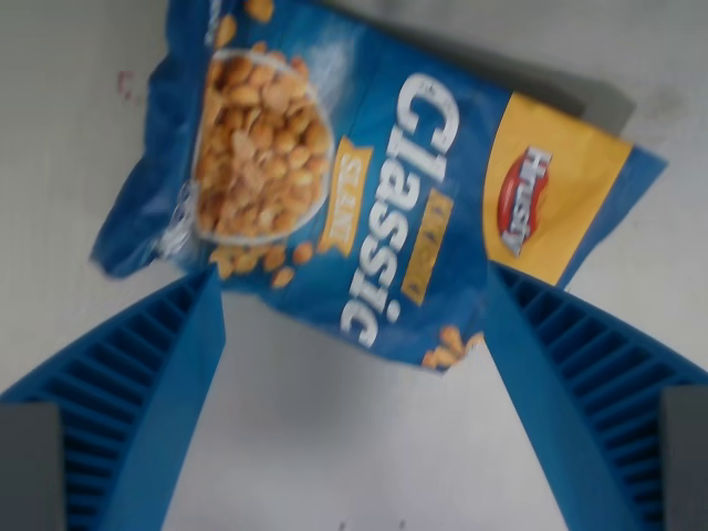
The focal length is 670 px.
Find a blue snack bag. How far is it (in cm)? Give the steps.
Location: (350, 176)
Edge pixels: (146, 118), (584, 256)
Size in the image = √((584 − 146)² + (256 − 118)²) = 459 px
Physical size ≈ 19.9 cm
Depth = focal length × physical size ÷ size in the image = 670 × 19.9 ÷ 459 = 29.0 cm
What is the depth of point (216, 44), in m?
0.28
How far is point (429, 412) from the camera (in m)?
0.37
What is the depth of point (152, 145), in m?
0.28
